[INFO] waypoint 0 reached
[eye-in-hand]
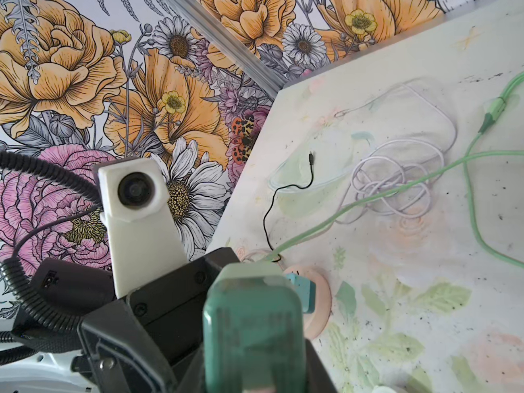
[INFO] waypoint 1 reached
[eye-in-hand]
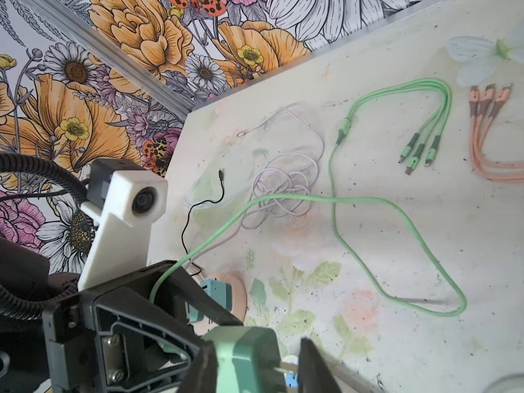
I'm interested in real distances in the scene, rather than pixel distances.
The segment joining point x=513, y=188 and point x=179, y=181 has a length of 67.6 centimetres.
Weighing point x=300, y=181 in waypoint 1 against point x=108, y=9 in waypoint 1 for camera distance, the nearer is point x=300, y=181 in waypoint 1.
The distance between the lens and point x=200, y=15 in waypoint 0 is 76.2 centimetres.
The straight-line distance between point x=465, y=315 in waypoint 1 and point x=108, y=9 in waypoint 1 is 87.3 centimetres.
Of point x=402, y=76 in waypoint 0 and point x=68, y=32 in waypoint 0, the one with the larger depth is point x=68, y=32 in waypoint 0.
